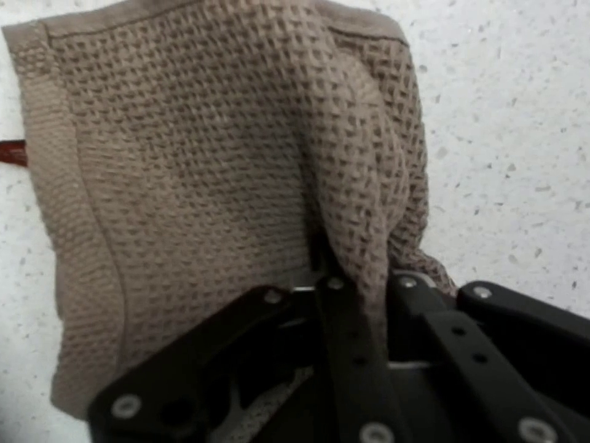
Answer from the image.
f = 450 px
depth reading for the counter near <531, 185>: 17.1cm
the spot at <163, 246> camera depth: 15.6cm
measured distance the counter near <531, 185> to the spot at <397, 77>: 7.0cm
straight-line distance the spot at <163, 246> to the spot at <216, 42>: 7.1cm
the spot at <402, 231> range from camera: 15.3cm
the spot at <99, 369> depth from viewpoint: 14.9cm
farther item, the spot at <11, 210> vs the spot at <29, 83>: The spot at <11, 210>
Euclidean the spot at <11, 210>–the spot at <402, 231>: 16.1cm
